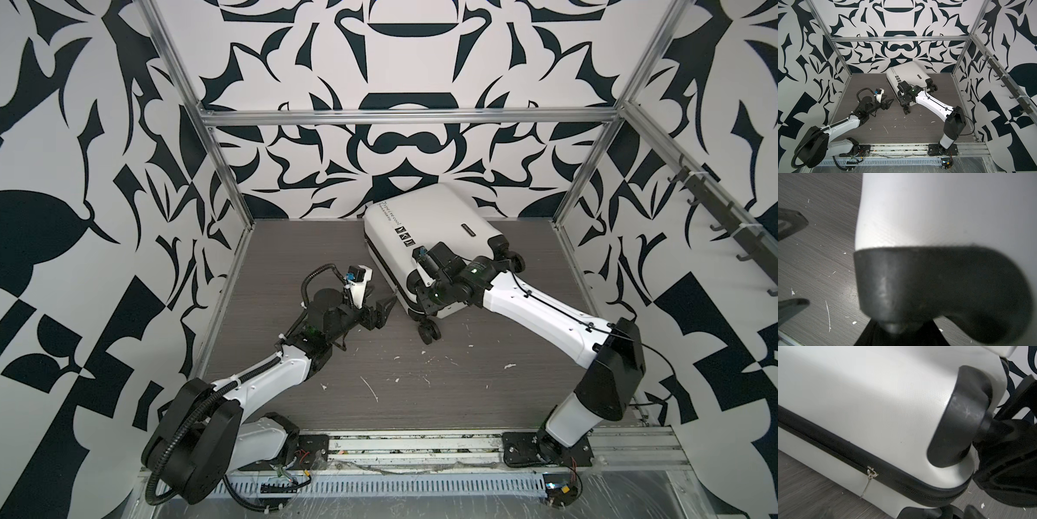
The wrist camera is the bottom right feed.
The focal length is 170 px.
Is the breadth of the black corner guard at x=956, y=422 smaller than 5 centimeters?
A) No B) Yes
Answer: B
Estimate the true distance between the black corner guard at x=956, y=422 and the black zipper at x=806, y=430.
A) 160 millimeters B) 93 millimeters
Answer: A
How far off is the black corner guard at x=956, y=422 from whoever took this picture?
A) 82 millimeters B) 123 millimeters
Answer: B
